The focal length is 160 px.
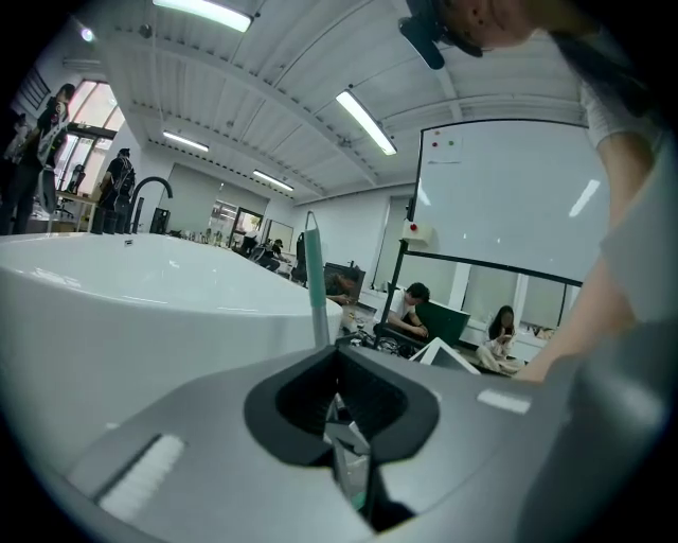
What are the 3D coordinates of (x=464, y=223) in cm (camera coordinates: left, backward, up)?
(-57.1, -58.8, 21.9)

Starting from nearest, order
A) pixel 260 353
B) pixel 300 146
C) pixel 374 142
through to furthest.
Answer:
pixel 260 353 → pixel 374 142 → pixel 300 146

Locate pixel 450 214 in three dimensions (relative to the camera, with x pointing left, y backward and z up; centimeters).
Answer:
(-53.4, -63.4, 26.9)

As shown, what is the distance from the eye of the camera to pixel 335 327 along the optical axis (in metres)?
0.308

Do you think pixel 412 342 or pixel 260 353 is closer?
pixel 260 353

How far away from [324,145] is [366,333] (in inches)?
123.41

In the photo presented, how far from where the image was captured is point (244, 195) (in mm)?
4175

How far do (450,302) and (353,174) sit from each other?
10.490ft

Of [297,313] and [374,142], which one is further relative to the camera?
[374,142]

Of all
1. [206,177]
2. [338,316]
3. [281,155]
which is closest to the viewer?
[338,316]

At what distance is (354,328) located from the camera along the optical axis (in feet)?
5.937

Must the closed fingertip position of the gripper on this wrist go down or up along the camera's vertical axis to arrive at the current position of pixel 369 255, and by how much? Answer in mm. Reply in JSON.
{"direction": "up", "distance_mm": 415}

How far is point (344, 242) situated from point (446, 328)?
2763 mm

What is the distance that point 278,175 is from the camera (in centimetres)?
375.1

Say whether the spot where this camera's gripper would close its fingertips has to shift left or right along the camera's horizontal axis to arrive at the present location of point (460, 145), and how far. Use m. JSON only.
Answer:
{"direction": "right", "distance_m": 0.655}

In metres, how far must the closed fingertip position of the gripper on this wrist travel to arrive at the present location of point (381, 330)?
0.774

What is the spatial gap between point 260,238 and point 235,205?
48.90 inches

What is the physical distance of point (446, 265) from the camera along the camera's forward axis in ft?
7.761

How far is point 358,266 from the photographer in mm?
3438

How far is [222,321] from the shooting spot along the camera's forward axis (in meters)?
0.160

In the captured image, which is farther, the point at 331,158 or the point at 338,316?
the point at 331,158

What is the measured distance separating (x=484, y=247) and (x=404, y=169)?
9.388 ft

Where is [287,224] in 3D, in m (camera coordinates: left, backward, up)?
(1.644, -5.133, 1.612)

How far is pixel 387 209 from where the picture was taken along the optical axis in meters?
3.158

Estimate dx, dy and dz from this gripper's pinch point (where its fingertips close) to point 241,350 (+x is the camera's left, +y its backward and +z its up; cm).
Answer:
(13.2, -6.8, -4.9)

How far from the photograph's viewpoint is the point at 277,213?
484.3 centimetres

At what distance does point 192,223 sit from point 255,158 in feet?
8.363
